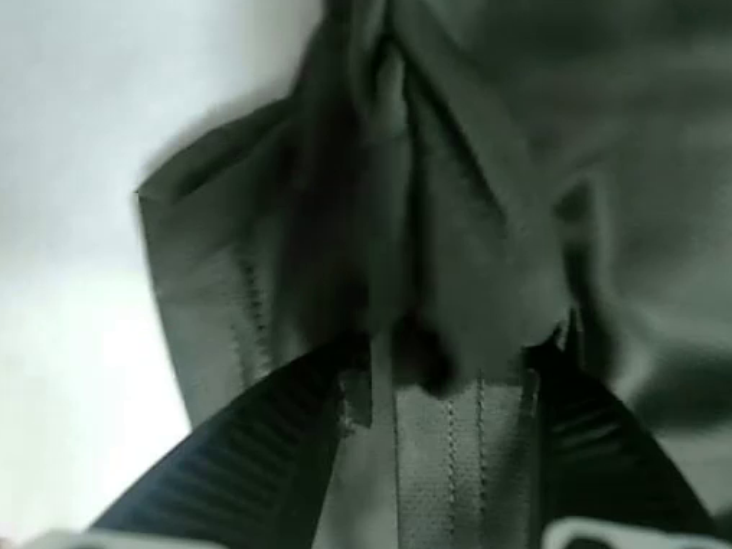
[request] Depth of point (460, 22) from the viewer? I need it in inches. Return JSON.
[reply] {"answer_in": 3.8}
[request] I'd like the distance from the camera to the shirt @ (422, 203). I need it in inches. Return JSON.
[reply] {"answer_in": 4.2}
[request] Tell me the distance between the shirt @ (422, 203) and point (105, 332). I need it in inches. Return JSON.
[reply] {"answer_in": 2.6}
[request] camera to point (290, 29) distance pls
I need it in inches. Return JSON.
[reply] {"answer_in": 3.9}
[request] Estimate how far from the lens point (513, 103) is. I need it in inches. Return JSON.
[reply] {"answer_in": 4.0}
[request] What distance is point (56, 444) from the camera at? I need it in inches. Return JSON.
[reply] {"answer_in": 5.7}
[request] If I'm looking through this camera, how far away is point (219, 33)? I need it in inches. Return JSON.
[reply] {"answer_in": 3.9}
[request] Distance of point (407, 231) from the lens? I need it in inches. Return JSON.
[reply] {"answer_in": 4.3}
